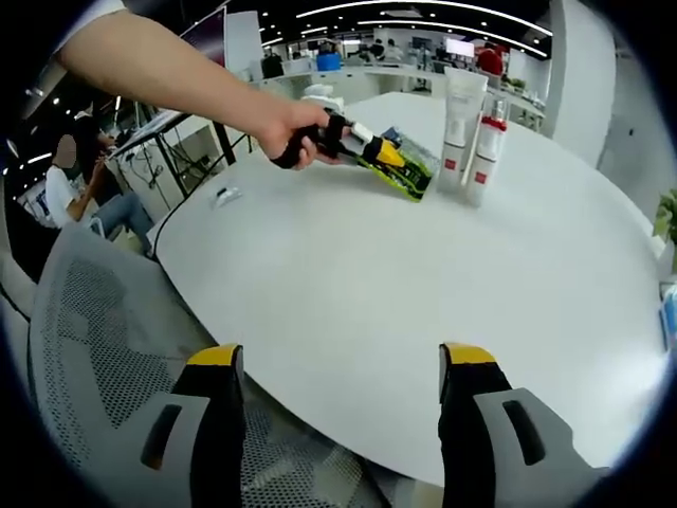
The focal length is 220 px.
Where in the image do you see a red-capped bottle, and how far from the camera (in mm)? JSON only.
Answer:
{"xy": [486, 150], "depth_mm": 215}

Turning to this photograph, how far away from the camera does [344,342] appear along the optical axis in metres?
0.183

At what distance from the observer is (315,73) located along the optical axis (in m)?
2.183

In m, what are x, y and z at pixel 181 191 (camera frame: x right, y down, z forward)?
(-1.116, -0.413, 1.243)

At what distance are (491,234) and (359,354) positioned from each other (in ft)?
0.738

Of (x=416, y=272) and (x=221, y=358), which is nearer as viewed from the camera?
(x=221, y=358)

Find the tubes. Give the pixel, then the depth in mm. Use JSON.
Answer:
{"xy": [463, 122], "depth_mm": 226}

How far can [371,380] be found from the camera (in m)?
0.158

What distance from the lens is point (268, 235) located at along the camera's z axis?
0.277m

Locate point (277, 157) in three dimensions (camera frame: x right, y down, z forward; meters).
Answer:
(-0.084, -0.124, 0.274)

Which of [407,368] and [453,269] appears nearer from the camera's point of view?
[407,368]

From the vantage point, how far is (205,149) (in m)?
1.640

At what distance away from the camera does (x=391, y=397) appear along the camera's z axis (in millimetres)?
147

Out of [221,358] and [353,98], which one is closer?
[221,358]

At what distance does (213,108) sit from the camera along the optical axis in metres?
0.183

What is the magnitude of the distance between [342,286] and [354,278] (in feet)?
0.050

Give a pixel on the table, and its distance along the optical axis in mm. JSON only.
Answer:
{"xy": [349, 307], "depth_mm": 205}

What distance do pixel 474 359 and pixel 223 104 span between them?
30.5 cm

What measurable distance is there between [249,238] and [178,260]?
0.120 metres

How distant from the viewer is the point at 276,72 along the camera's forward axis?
2530 millimetres
